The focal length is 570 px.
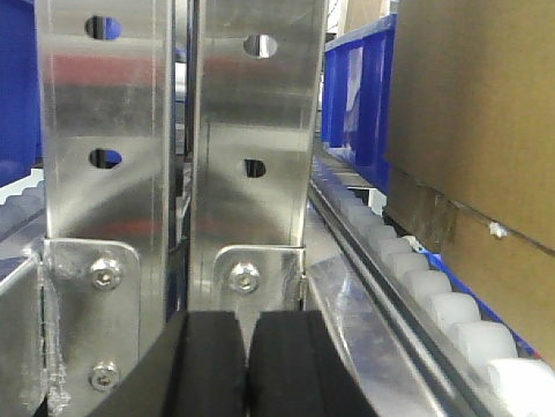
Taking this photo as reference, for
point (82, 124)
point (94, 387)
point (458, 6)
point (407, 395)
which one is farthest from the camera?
point (458, 6)

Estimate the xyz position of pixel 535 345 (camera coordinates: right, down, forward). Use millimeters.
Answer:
(113, 60, 265)

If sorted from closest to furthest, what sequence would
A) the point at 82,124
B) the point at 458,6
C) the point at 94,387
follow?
the point at 82,124 < the point at 94,387 < the point at 458,6

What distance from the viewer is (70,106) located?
0.671ft

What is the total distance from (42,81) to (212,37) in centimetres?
6.4

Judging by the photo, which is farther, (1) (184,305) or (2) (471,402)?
(1) (184,305)

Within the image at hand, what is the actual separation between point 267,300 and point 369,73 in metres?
0.427

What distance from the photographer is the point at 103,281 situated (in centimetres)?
22.6

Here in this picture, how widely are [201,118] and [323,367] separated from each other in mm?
150

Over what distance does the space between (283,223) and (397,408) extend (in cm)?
9.4

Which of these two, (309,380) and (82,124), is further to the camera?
(82,124)

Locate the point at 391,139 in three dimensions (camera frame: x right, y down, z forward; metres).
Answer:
(0.098, -0.060, 0.499)

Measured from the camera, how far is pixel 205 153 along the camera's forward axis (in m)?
0.224

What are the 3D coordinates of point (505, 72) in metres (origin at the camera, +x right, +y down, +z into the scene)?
(0.110, -0.066, 0.284)

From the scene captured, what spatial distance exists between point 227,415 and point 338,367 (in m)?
0.020

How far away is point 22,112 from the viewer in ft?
1.558

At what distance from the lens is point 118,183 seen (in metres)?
0.219

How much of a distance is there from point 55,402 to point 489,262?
0.228 m

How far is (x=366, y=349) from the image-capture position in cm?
20.8

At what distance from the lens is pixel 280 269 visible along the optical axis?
0.247 metres

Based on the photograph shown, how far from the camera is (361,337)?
21.5 centimetres

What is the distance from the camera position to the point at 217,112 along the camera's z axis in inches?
8.89

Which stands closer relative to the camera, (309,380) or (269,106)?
(309,380)
